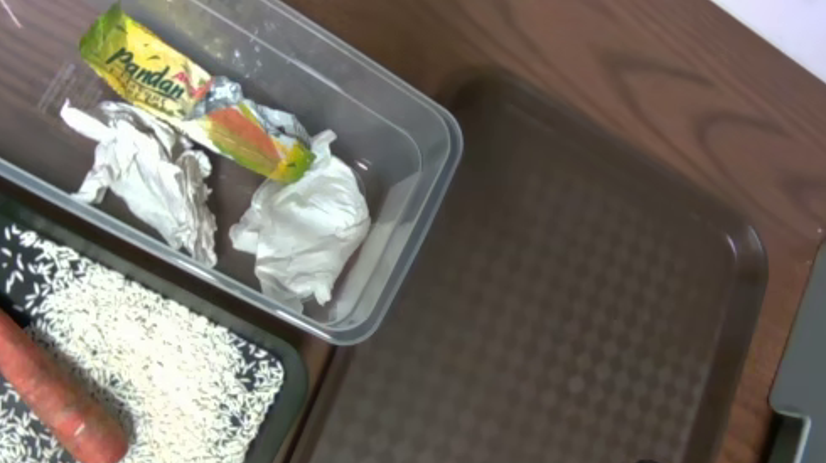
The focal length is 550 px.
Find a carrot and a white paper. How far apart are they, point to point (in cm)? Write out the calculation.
Carrot: pixel (68, 409), depth ≈ 29.2 cm
White paper: pixel (150, 167), depth ≈ 29.7 cm
Gap across the image ≈ 13.8 cm
Depth gap = 29.7 − 29.2 = 0.5 cm
Straight-line distance = √(gap across the image² + depth gap²) = √(13.8² + 0.5²) = 13.8 cm
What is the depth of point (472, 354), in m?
0.379
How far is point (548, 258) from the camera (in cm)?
40.0
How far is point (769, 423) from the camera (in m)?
0.442
